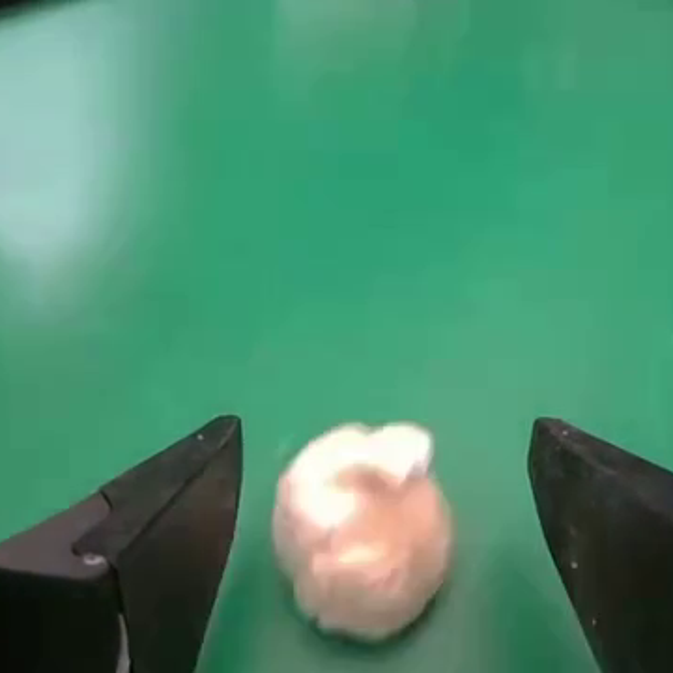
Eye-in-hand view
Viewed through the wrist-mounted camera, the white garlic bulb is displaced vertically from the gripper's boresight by 0.009 metres down.
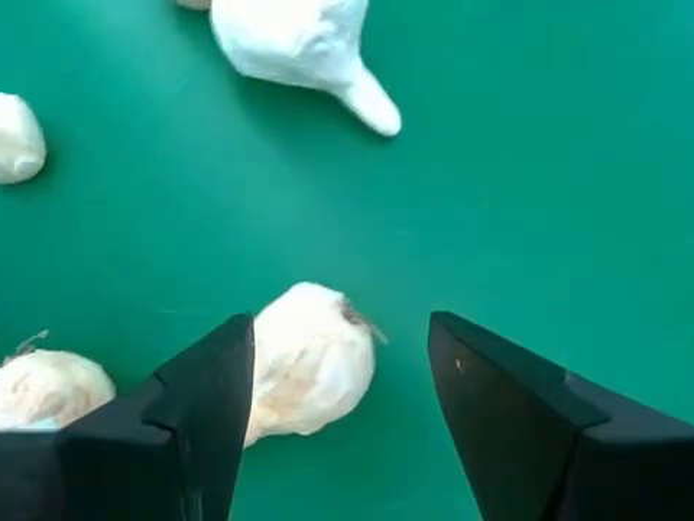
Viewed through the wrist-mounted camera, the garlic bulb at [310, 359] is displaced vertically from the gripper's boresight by 0.013 metres down.
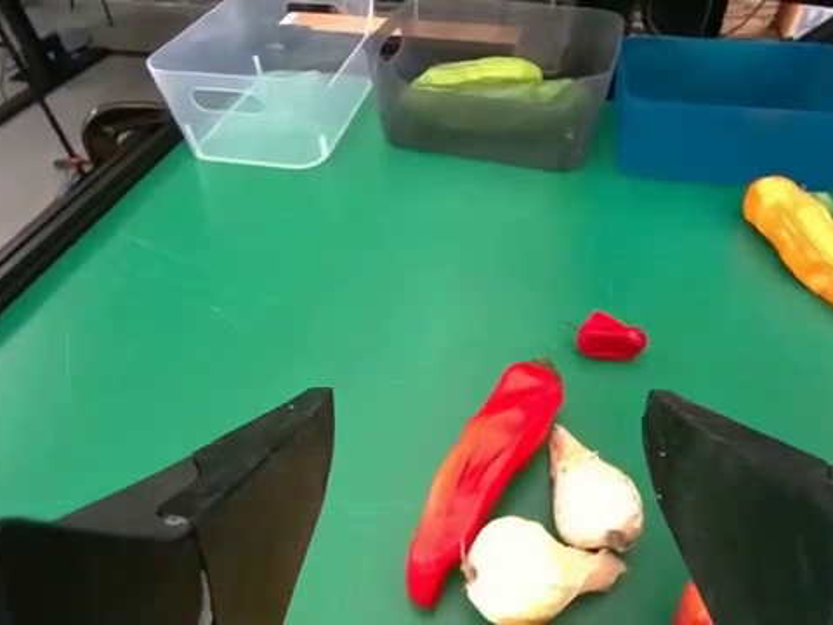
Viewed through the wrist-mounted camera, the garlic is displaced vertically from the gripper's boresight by 0.094 metres down.
